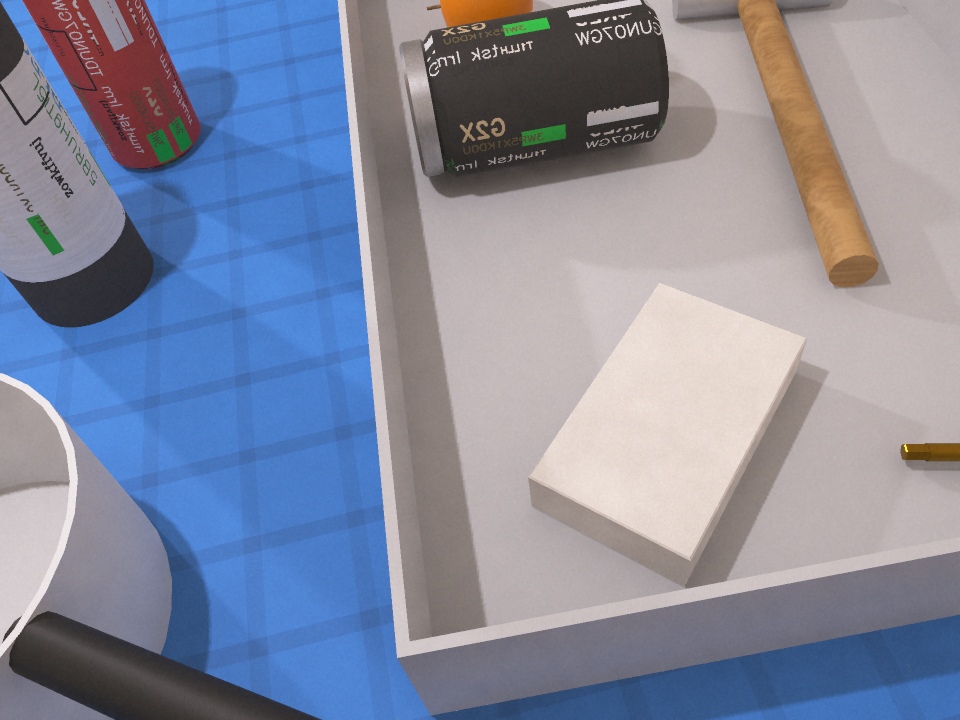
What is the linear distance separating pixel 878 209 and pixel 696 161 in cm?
11.0

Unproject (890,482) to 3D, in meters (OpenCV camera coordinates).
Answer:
(0.187, 0.056, 0.375)

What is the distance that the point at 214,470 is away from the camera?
16.55 inches

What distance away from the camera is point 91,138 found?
60.6cm

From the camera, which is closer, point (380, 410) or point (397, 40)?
point (380, 410)

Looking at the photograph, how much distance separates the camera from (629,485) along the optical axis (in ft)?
1.167

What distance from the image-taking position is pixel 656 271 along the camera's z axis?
466mm

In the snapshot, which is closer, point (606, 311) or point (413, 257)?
point (606, 311)

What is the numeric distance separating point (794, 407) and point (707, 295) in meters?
0.081

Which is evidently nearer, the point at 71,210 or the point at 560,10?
the point at 71,210

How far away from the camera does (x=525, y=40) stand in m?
0.468

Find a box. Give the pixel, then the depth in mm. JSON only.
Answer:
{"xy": [667, 430], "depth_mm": 370}

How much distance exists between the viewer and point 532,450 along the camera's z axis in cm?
40.5

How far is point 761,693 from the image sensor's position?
330 millimetres

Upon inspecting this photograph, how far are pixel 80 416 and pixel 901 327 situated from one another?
43.9 cm

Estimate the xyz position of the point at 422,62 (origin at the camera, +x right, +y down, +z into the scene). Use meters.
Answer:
(-0.033, -0.170, 0.470)

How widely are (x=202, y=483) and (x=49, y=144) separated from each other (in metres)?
0.187

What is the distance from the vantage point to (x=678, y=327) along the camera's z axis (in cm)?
40.4
